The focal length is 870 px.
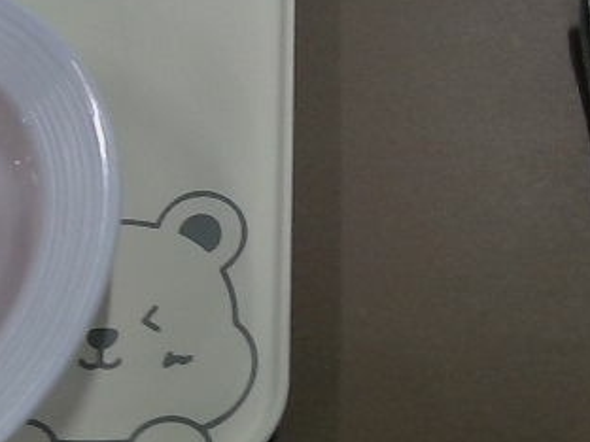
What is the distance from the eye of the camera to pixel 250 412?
0.308m

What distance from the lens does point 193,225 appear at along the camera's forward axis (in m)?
0.336

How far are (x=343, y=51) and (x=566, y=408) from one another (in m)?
0.165

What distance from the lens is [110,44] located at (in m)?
0.368

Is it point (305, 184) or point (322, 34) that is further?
point (322, 34)

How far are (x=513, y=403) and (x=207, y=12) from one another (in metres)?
0.201

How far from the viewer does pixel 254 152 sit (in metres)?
0.345

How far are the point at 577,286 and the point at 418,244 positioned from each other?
0.059 metres

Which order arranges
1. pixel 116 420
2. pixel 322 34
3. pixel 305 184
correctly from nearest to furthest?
pixel 116 420 → pixel 305 184 → pixel 322 34

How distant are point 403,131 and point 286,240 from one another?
0.065 m

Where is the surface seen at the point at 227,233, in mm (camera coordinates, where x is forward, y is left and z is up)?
(334, 26, -5)

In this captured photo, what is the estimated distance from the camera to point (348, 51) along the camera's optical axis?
36.0 centimetres

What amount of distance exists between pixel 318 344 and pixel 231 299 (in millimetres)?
37

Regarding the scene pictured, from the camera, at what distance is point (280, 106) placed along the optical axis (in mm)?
351

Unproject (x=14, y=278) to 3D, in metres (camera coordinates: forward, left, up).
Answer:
(0.313, 0.101, -0.021)

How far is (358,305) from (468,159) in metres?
0.072

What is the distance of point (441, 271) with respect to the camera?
32.3cm

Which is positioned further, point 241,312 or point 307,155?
point 307,155

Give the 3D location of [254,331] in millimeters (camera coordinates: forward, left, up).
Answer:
(319, 15, -41)

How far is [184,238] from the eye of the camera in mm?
335

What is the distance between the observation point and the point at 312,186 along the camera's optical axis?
0.340m

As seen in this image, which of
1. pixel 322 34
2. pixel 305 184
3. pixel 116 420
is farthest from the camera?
pixel 322 34
